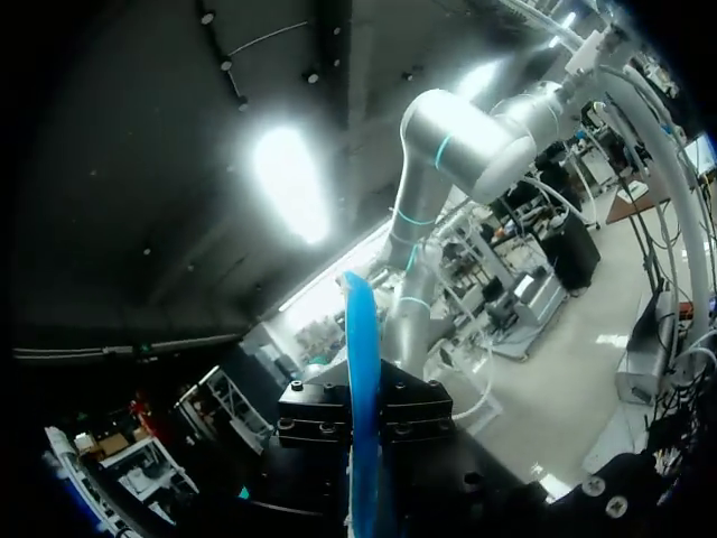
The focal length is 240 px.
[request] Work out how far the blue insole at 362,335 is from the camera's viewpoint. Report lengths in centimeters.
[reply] ~9.0 cm
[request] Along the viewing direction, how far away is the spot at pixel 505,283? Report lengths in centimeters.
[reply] ~180.3 cm
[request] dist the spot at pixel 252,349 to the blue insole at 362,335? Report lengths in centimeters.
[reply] ~187.0 cm
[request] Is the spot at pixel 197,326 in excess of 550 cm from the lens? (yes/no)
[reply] No
